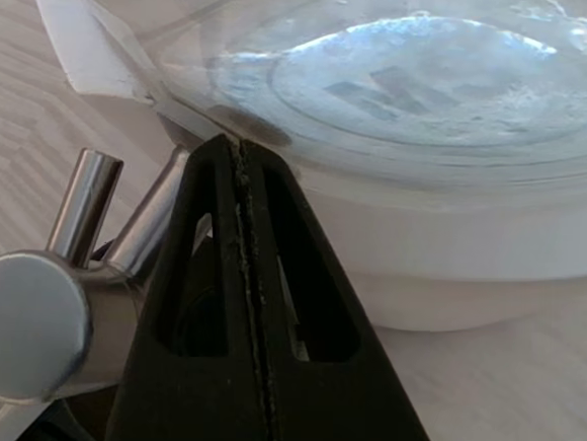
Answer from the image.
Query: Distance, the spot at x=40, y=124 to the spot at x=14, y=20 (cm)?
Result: 8.2
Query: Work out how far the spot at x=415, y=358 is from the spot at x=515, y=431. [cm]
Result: 5.4
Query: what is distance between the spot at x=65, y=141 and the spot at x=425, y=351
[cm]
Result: 24.1
